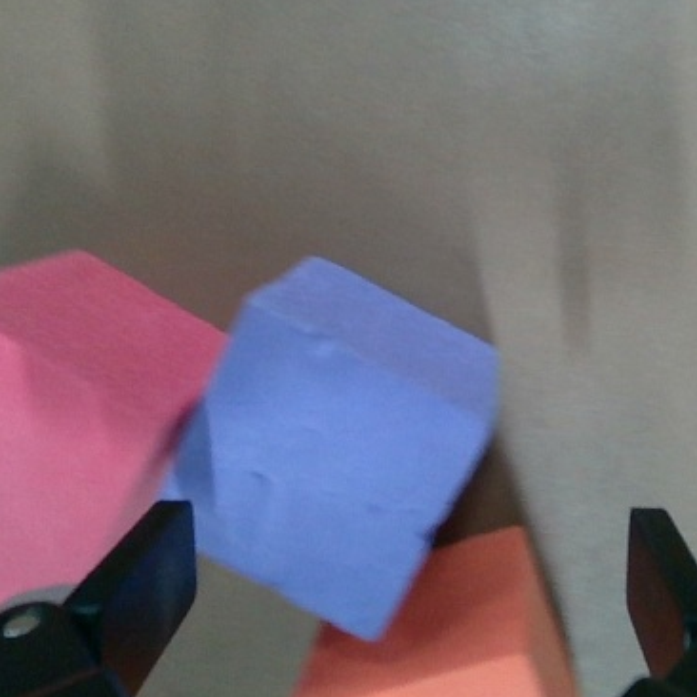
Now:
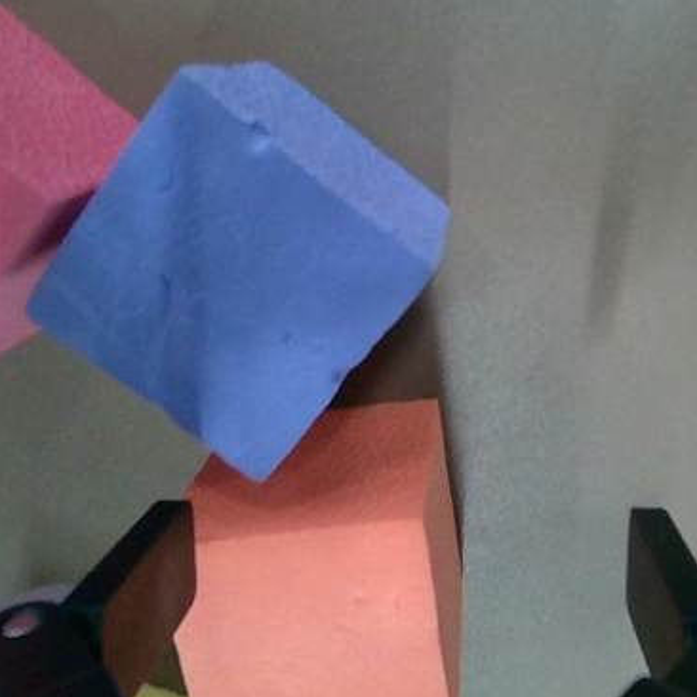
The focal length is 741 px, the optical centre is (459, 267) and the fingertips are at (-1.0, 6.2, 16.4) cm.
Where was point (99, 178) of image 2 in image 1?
[195, 394]
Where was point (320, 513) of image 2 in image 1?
[433, 659]
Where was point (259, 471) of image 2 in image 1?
[368, 631]
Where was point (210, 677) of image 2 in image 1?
out of view
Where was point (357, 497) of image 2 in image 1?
[463, 639]
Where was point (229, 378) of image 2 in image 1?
[329, 552]
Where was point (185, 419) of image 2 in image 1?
[297, 595]
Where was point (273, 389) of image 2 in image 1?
[369, 556]
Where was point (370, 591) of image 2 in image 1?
out of view
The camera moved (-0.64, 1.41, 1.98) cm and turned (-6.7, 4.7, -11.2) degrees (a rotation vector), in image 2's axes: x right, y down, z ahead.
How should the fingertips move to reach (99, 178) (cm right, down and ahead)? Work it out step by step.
Same point in image 1: (195, 394)
Lens distortion: small
Without the rotation = (195, 394) rotated by (6.7, -4.7, 11.2) degrees = (115, 249)
Disparity in y = 249 - 178 = 71 px
Pixels from centre = 249 - 267 = -18 px
Depth = (focal length × move down - pixels from centre × move ahead) / disparity = (741 × 1.41 - (-18) × 1.98) / 71 = (1044.81 - (-35.64)) / 71 = 1080.45 / 71 = 15.2 cm
Right of the camera = (x - centre x) × depth / focal length = (99 - 459) × 15.2 / 741 = -7.4 cm
Down from the camera = (y - centre y) × depth / focal length = (178 - 267) × 15.2 / 741 = -1.8 cm
From the fingertips = (right, down, depth) - fingertips = (-7.4, -1.8, 15.2) - (-1.0, 6.2, 16.4) = (-6.4, -8.0, -1.2) cm
If I closed now, would that point be between the fingertips? no
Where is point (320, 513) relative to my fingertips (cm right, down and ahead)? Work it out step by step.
Same point in image 1: (433, 659)
Lens distortion: small, but the parallax is too slight for a reliable depth
Depth ≈ 15.7 cm
Right of the camera = (x - centre x) × depth / focal length = (320 - 459) × 15.7 / 741 = -2.9 cm
Down from the camera = (y - centre y) × depth / focal length = (513 - 267) × 15.7 / 741 = 5.2 cm
From the fingertips = (right, down, depth) - fingertips = (-2.9, 5.2, 15.7) - (-1.0, 6.2, 16.4) = (-1.9, -1.0, -0.7) cm
If I closed now, would that point be between the fingertips? maybe
